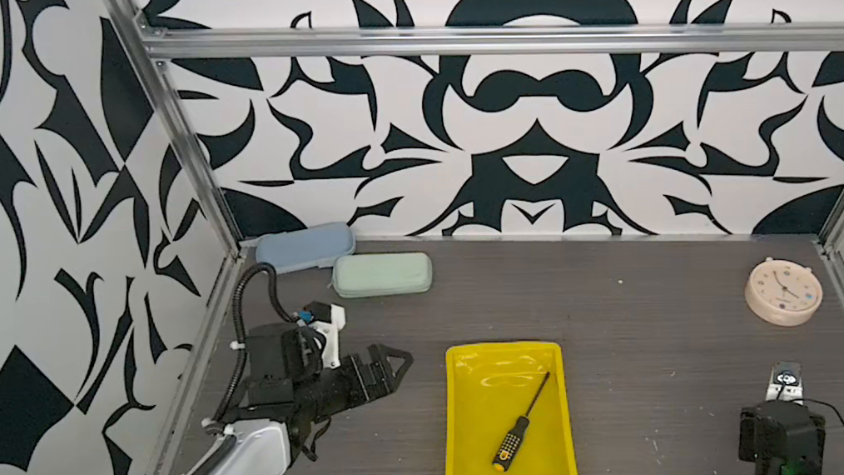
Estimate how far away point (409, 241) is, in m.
1.251
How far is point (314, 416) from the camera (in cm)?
76.4
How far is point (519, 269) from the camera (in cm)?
115.1
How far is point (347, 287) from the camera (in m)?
1.133
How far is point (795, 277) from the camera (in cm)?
114.3
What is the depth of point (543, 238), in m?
1.249
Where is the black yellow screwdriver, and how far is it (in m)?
(508, 445), 0.930 m
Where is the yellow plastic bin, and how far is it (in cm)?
(512, 438), 93.3 cm
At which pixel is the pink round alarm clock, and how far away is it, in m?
(782, 292), 1.122 m
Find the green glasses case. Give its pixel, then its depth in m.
(354, 277), 1.145 m
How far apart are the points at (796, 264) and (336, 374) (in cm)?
84.3
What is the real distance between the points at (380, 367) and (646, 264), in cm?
58.8
